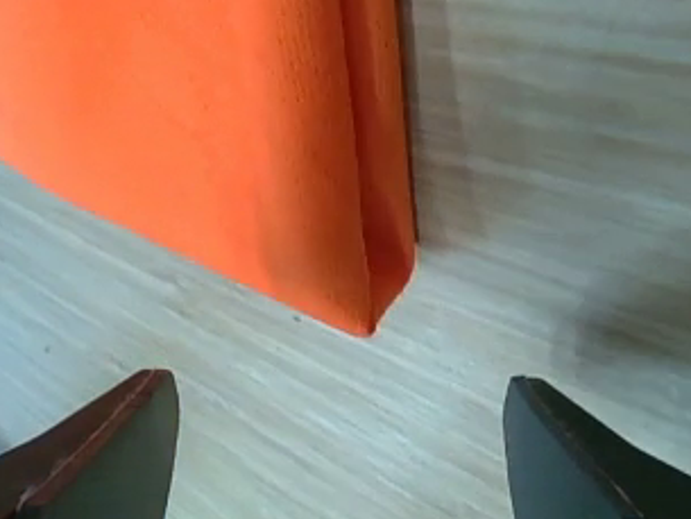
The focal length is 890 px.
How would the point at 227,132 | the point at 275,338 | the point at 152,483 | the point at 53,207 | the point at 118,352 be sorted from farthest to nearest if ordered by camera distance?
the point at 118,352 > the point at 53,207 > the point at 275,338 > the point at 227,132 > the point at 152,483

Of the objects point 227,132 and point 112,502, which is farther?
point 227,132

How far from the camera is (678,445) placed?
0.14 m

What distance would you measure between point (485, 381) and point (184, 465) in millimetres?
196

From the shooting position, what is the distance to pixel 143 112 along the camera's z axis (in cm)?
16.6

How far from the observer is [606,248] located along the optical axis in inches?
5.27

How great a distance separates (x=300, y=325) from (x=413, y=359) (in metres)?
0.04

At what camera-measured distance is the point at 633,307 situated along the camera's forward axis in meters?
0.14

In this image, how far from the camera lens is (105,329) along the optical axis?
0.33 m

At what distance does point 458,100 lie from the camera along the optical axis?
140 millimetres

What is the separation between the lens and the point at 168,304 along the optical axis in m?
0.27

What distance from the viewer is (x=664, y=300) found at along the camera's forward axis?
0.428 feet

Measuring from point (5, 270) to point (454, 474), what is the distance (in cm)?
25.1

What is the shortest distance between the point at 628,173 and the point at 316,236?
5.3cm

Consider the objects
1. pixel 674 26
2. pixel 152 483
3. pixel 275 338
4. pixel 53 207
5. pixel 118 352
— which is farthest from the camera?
pixel 118 352

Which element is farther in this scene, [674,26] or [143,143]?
[143,143]

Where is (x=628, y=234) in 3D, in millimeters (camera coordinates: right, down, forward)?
(41, -4, 129)

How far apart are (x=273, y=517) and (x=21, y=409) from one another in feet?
0.86

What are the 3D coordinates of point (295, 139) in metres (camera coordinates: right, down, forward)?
(-0.008, -0.019, 0.142)

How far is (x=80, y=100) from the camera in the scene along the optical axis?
17.6 centimetres

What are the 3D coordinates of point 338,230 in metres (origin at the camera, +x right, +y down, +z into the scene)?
(-0.001, -0.005, 0.150)

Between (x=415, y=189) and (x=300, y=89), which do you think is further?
(x=415, y=189)

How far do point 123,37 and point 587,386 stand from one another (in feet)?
0.33
